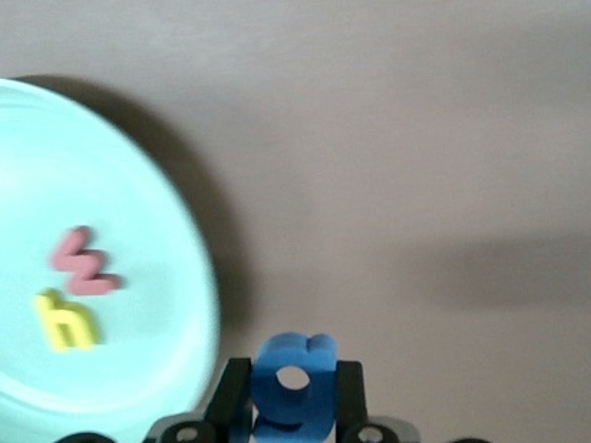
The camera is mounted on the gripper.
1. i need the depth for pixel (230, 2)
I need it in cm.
23.0 cm
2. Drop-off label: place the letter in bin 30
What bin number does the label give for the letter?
Bin 30
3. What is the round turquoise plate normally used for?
Serving or holding food
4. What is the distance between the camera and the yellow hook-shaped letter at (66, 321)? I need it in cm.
28.9 cm
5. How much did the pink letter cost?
Can't tell from the photo
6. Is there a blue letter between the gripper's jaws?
Yes, there is
